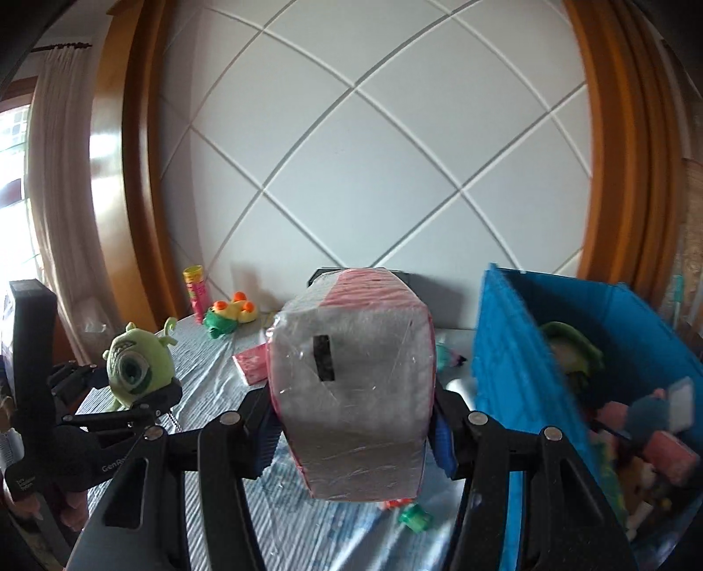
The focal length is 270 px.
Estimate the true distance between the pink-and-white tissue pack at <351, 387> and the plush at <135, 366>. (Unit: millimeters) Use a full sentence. The estimated distance from the plush at <135, 366> to the pink-and-white tissue pack at <351, 387> is 164 millimeters.
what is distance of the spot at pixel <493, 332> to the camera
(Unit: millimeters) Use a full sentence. The distance between the lens and the spot at pixel <493, 332> is 398 millimeters.
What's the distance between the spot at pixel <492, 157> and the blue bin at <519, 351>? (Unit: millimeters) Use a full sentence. The spot at pixel <492, 157> and the blue bin at <519, 351> are 581 millimeters apart.
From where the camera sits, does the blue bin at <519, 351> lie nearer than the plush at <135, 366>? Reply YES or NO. NO
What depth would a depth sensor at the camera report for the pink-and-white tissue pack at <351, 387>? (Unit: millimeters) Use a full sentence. Relative to the camera, the pink-and-white tissue pack at <351, 387> sits at a depth of 84 millimeters.
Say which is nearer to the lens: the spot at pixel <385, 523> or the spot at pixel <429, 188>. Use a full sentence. Of the spot at pixel <385, 523> and the spot at pixel <429, 188>, the lower depth value goes to the spot at pixel <385, 523>.
